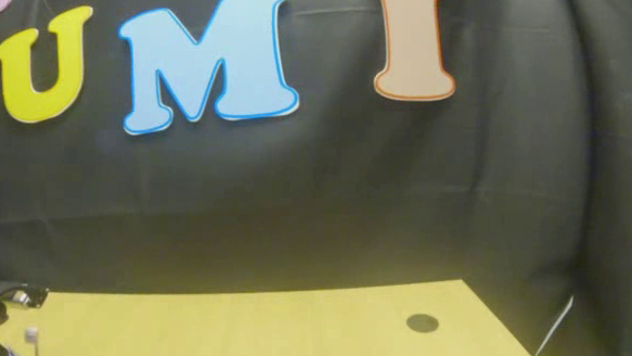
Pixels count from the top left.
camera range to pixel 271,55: 58.1 centimetres
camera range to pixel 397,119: 60.2 centimetres
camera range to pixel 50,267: 63.7 centimetres
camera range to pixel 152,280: 64.7 centimetres
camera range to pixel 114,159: 62.1 centimetres
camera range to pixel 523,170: 59.1 centimetres
